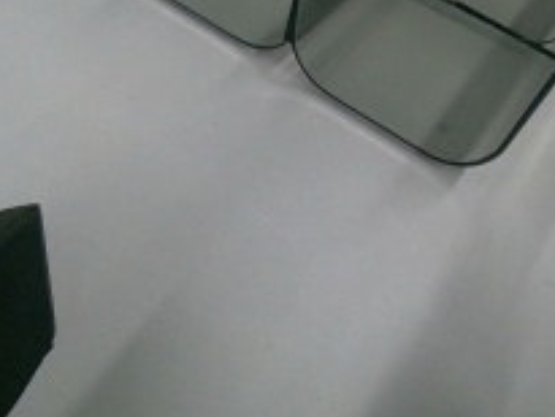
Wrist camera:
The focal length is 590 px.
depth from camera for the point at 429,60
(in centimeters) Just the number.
18
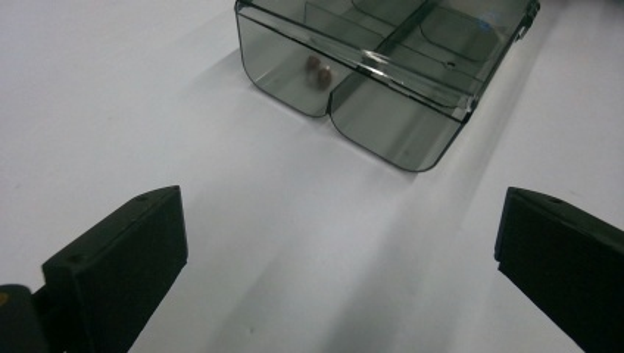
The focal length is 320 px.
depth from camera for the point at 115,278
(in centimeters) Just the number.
6
